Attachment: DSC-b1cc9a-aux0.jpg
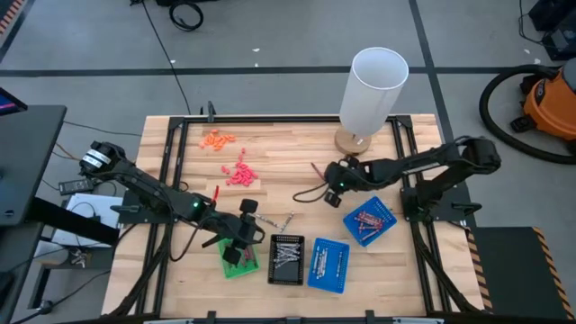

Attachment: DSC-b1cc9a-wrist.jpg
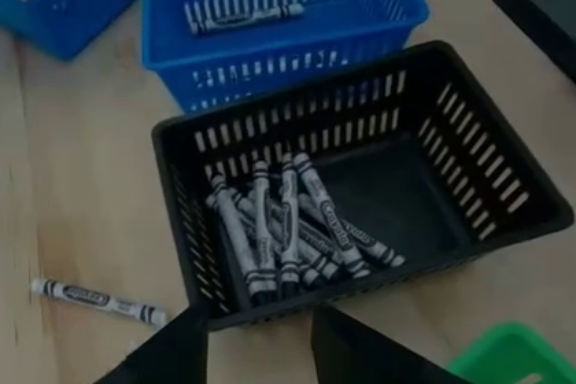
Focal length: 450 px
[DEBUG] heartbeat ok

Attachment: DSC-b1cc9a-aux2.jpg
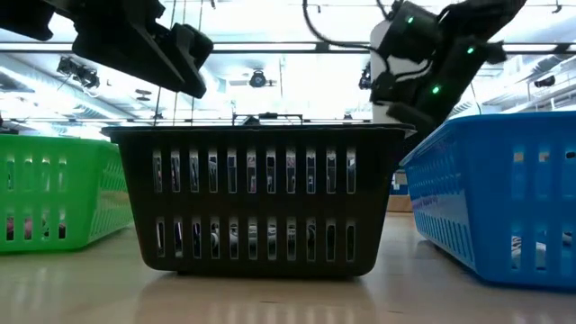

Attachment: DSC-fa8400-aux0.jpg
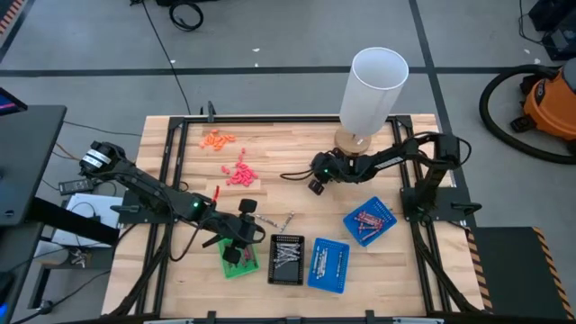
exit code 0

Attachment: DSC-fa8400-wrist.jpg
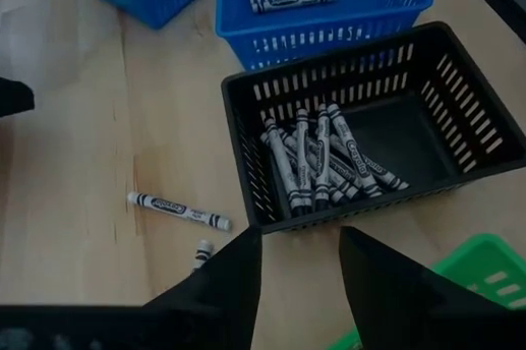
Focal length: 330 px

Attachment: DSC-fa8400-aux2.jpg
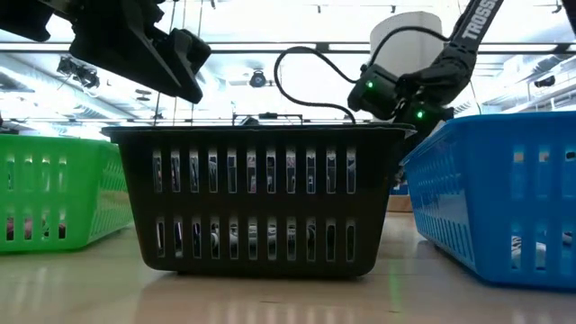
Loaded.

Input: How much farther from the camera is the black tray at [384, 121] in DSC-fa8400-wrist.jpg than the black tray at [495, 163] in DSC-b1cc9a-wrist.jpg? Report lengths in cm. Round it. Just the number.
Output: 5
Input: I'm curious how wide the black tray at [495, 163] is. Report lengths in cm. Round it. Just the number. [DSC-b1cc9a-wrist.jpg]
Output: 16
